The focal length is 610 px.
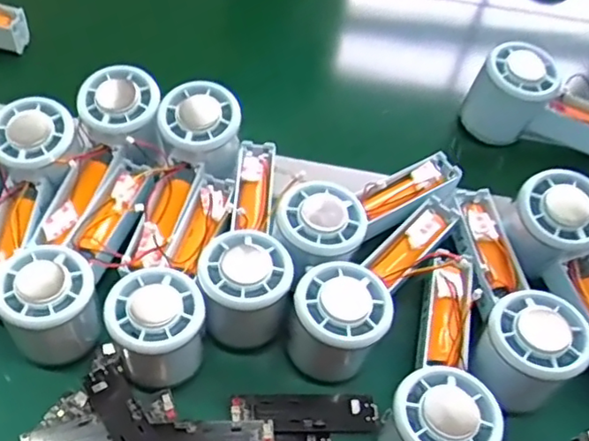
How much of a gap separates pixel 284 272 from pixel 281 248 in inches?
0.65

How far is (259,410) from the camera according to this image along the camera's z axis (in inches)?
14.53

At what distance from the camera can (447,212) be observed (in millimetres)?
443

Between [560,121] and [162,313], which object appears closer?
[162,313]

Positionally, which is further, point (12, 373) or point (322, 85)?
point (322, 85)

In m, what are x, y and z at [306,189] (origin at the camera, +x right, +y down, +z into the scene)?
(0.008, -0.020, 0.405)

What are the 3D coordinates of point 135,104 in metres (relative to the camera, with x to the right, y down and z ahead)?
(-0.114, -0.082, 0.436)

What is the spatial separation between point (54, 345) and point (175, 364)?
0.269 feet

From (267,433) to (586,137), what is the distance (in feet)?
1.18

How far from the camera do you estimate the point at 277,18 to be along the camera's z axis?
1.17 metres

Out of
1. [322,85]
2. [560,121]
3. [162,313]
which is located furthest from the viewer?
[322,85]

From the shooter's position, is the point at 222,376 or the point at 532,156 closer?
the point at 222,376

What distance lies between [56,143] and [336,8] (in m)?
0.85

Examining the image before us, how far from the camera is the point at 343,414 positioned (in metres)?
0.38

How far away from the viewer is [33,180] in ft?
1.35

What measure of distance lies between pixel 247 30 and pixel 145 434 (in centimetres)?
98.1

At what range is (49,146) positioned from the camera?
410 mm

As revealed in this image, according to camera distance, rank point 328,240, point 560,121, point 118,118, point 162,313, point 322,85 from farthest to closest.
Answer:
point 322,85, point 560,121, point 118,118, point 328,240, point 162,313

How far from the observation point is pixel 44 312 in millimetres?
339

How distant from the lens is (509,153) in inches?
22.00

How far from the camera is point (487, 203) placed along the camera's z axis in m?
0.45

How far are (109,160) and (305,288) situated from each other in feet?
0.60

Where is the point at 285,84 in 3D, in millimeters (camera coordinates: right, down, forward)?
(-20, -271, 1254)
